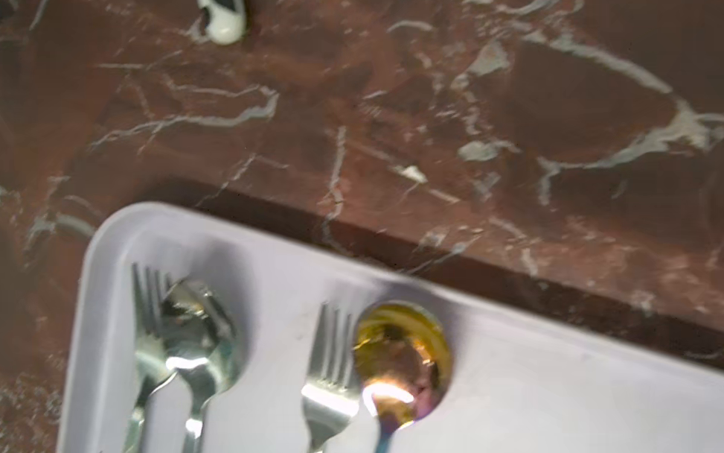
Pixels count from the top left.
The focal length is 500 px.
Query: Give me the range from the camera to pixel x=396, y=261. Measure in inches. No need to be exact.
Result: Roughly 8 inches.
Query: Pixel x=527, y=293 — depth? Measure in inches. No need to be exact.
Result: That's 7 inches.
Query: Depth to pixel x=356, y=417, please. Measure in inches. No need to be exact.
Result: 8 inches from the camera.
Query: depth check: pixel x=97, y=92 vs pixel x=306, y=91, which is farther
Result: Pixel x=97, y=92 is farther.
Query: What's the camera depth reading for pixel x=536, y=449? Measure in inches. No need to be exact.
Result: I'd estimate 7 inches.
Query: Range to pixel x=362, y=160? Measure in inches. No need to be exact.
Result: Roughly 8 inches.
